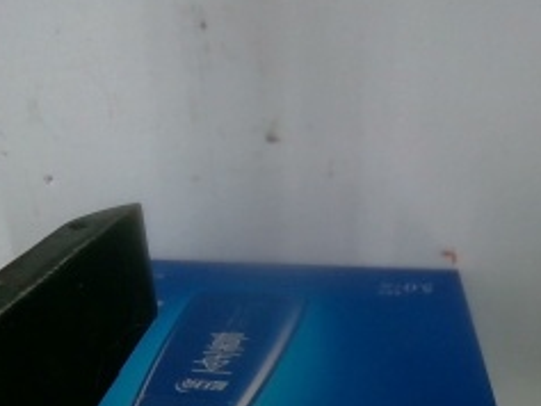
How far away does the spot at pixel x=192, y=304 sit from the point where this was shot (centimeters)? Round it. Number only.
29
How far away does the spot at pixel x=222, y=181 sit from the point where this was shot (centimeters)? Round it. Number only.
32
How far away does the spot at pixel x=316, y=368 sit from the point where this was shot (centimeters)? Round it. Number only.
22
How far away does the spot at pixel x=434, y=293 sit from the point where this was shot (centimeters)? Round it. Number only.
28
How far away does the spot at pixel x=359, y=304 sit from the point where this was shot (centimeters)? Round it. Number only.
27
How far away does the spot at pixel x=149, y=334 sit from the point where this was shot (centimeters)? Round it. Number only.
26
